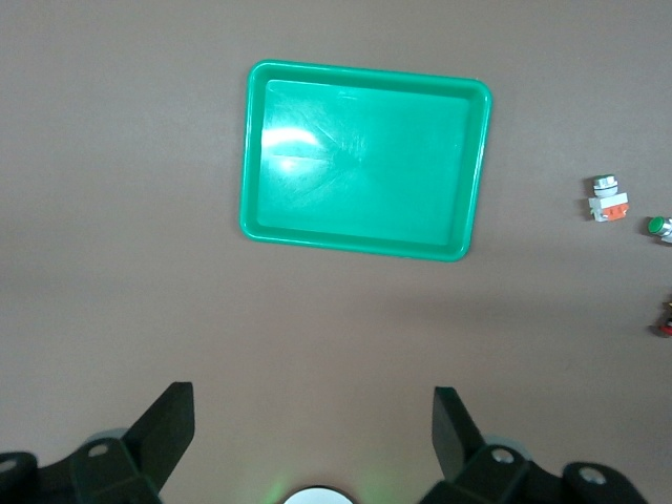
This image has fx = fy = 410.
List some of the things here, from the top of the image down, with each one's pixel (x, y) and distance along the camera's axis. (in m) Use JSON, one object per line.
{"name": "green plastic tray", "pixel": [379, 162], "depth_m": 0.597}
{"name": "white and orange connector", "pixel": [608, 205], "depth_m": 0.569}
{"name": "green push button", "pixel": [655, 225], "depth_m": 0.584}

